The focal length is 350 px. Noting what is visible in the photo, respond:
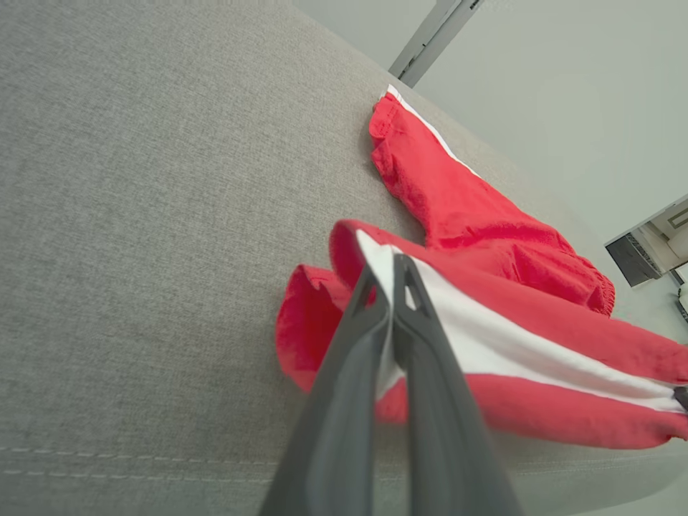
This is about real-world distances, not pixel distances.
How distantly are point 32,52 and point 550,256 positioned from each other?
0.382 metres

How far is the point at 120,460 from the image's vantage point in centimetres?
13.4

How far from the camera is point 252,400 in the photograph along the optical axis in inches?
6.40

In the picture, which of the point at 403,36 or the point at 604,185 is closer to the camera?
the point at 403,36

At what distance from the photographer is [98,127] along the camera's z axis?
0.172m

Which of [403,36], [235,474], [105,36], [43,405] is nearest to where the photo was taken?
[43,405]

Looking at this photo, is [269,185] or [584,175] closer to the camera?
[269,185]

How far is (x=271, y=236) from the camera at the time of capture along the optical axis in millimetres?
197

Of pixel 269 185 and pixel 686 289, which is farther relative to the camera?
pixel 686 289

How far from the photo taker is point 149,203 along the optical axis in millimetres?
170

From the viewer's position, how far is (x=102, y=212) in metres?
0.157

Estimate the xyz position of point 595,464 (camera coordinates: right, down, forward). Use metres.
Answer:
(0.227, 0.188, 0.293)

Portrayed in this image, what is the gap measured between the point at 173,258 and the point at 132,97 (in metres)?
0.095

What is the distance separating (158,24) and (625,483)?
571 millimetres

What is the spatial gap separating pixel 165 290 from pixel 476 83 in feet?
2.969

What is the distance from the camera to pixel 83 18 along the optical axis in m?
0.199

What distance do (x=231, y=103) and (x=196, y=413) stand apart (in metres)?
0.181

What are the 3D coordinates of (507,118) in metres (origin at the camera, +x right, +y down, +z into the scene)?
(0.445, -0.380, 0.898)

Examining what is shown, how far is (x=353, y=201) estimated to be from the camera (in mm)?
245

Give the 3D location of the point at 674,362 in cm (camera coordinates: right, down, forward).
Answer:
(23.5, 7.5, 22.3)

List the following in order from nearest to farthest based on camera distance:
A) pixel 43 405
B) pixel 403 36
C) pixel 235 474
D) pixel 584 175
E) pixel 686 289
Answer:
pixel 43 405, pixel 235 474, pixel 403 36, pixel 584 175, pixel 686 289

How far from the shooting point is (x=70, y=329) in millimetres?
138

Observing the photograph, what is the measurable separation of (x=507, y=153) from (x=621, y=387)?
0.938m
